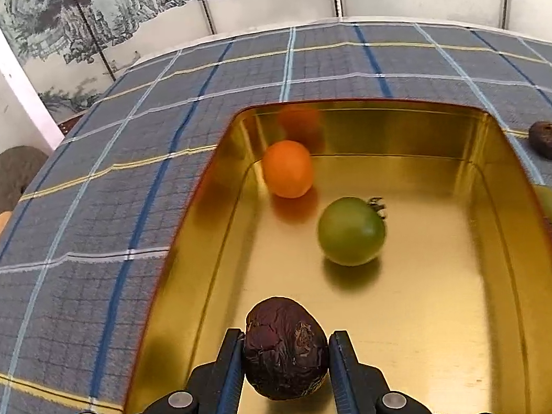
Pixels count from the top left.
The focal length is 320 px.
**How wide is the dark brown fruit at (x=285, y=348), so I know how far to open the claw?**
~30 millimeters

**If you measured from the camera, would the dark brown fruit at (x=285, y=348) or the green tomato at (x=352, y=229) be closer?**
The dark brown fruit

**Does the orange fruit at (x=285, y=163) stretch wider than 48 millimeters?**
No

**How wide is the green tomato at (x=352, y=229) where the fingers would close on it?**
~35 millimeters

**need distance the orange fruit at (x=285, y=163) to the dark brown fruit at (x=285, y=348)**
~123 millimeters

